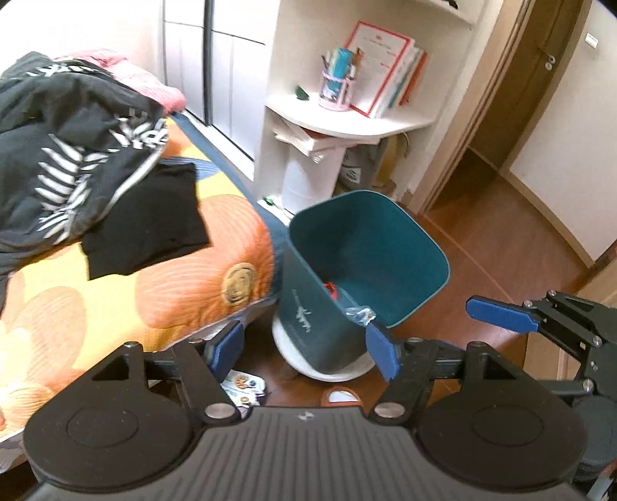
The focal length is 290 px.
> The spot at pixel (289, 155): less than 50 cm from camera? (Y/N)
N.
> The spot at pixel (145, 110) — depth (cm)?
44.5 cm or so.
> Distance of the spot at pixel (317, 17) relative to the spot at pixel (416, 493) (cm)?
Approximately 88.7 cm.
